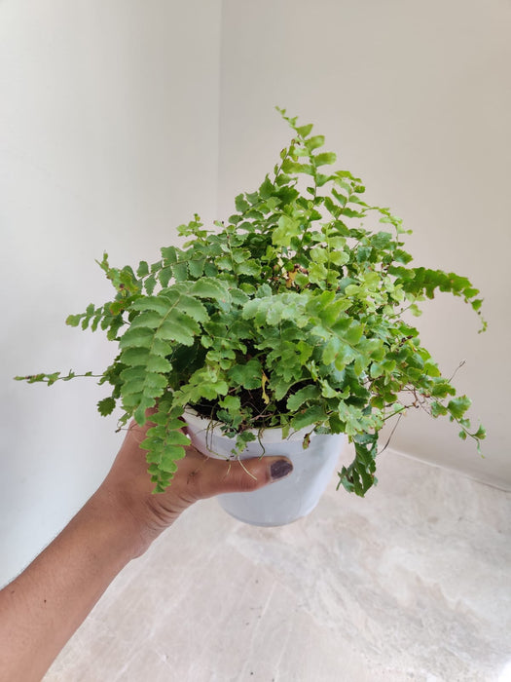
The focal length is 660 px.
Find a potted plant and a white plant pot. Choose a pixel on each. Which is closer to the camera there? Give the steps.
Potted plant: at (277, 323), depth ≈ 39.6 cm
White plant pot: at (278, 492), depth ≈ 46.8 cm
Comparison: 39.6 < 46.8
Answer: potted plant
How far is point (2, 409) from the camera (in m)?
0.530
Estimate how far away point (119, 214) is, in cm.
60.1
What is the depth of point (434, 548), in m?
0.620
